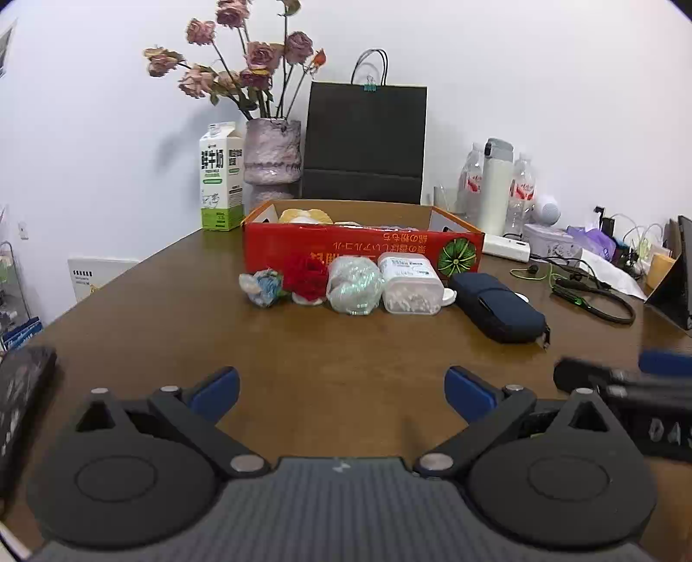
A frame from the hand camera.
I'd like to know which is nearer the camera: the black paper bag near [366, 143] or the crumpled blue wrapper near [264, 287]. The crumpled blue wrapper.
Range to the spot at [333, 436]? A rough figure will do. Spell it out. One hundred eighty-nine millimetres.
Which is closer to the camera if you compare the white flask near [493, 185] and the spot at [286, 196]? The white flask near [493, 185].
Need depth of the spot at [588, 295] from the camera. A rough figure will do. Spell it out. Four hundred twenty-three millimetres.
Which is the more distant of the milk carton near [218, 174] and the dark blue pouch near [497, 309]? The milk carton.
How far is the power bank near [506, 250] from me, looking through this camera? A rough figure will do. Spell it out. Five hundred sixty millimetres.
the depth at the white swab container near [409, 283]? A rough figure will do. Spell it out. Three hundred thirty-three millimetres.
